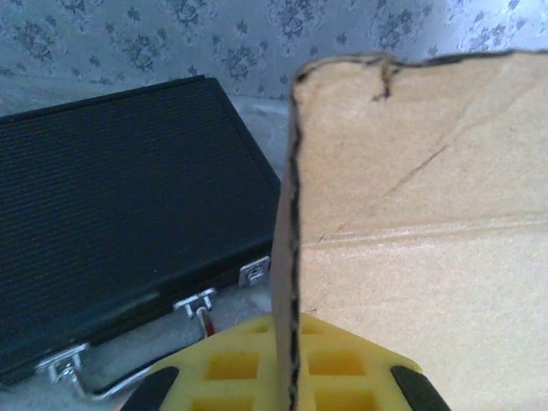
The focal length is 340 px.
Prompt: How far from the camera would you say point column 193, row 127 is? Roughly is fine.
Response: 31 cm

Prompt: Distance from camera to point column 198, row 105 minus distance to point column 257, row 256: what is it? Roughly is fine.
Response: 6 cm

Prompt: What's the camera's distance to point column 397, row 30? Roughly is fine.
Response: 38 cm

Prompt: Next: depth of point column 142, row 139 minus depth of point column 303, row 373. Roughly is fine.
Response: 23 cm

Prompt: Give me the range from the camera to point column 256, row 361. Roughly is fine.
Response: 7 cm

